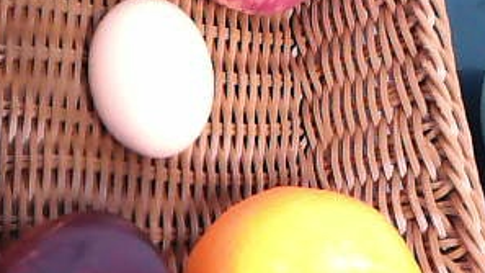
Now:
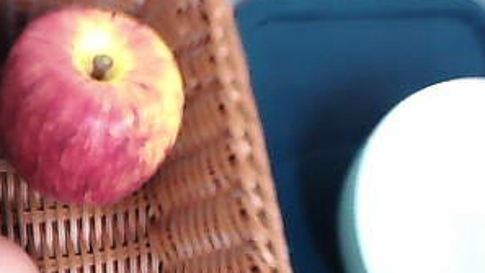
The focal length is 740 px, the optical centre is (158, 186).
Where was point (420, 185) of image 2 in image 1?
out of view
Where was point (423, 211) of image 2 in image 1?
out of view
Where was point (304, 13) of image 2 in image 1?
out of view
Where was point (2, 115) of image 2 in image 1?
out of view
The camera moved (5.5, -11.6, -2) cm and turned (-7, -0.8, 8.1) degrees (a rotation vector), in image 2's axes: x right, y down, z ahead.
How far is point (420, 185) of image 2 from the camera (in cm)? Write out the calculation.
Same point in image 1: out of view, so can't triangulate
Estimated depth: about 37.0 cm
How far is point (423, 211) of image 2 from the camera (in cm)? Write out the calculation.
Same point in image 1: out of view, so can't triangulate
Estimated depth: about 37.5 cm
